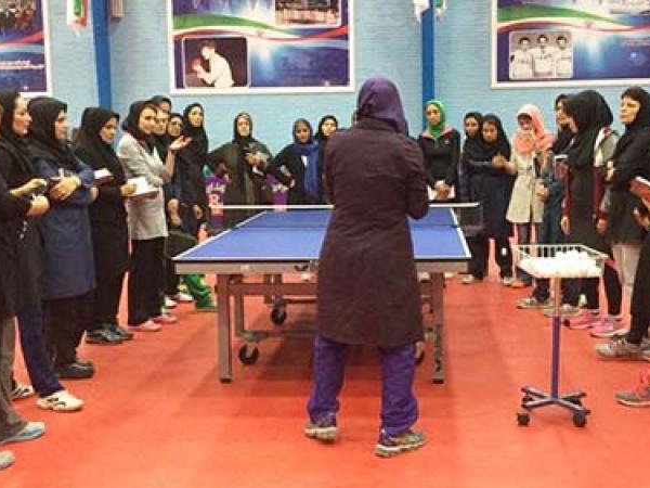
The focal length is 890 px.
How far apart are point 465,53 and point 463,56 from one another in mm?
49

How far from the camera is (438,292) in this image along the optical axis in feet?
16.4

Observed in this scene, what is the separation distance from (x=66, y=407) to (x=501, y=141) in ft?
15.9

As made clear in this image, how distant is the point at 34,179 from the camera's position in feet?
14.6

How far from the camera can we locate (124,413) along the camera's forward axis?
4672 mm

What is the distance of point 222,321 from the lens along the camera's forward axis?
510 cm

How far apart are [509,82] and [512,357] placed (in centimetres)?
641

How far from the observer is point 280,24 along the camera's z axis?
11.6m

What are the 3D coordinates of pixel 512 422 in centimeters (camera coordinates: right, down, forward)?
(93, 88, 438)

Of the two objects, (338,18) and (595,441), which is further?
(338,18)

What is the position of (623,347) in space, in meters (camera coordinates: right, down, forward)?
(1.85, 0.64, 5.48)

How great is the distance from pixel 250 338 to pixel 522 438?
1.98 meters

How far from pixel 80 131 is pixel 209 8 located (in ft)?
20.6

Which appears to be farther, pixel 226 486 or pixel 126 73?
pixel 126 73

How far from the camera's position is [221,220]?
28.5 ft

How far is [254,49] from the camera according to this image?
11644 millimetres

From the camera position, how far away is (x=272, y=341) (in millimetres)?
6226

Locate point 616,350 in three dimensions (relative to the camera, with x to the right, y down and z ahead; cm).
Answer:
(181, 66, 548)

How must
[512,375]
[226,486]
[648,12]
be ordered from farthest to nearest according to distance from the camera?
[648,12]
[512,375]
[226,486]

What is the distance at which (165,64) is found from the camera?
39.1 feet

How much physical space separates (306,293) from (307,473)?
1.60 m

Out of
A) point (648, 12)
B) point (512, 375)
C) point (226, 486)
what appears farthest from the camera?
point (648, 12)

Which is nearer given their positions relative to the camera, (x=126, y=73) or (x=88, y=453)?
(x=88, y=453)
